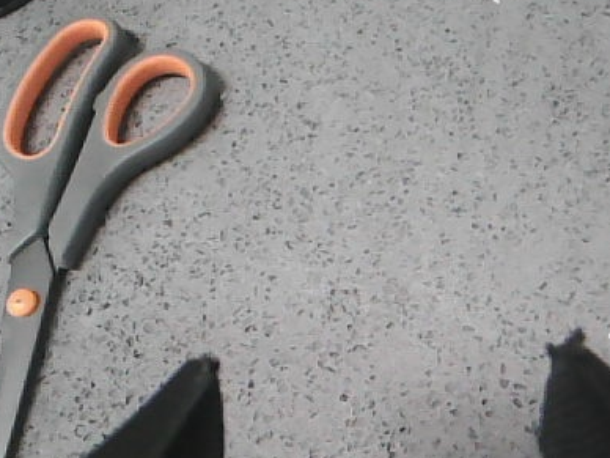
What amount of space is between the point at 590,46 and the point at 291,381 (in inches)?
6.68

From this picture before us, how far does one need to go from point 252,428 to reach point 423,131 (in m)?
0.121

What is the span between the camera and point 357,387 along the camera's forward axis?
245 millimetres

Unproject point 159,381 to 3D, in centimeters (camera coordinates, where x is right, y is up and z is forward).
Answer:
(-4.6, -4.9, 25.8)

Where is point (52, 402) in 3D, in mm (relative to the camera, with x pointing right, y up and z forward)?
(-80, -55, 262)

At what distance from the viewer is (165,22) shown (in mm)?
330

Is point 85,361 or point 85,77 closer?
point 85,361

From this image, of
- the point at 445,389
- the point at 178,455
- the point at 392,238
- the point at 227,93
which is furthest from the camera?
the point at 227,93

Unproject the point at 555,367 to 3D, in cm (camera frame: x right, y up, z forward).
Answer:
(3.6, -2.0, 11.0)

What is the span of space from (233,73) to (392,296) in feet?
0.384

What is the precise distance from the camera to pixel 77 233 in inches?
11.05

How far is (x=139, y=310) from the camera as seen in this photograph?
27.1 centimetres

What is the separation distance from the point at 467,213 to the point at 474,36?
8.0 centimetres

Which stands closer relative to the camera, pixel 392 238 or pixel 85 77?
pixel 392 238

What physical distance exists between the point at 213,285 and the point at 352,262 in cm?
4.9

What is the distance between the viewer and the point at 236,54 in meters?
0.317

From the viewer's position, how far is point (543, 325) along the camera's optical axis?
242mm

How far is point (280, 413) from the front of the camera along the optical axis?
0.806ft

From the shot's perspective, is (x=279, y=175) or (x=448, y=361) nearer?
(x=448, y=361)

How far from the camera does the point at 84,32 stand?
1.049 ft

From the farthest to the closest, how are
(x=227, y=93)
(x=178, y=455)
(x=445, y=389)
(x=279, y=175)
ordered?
(x=227, y=93)
(x=279, y=175)
(x=445, y=389)
(x=178, y=455)

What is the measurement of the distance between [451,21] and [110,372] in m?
0.184

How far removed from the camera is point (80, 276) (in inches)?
11.09
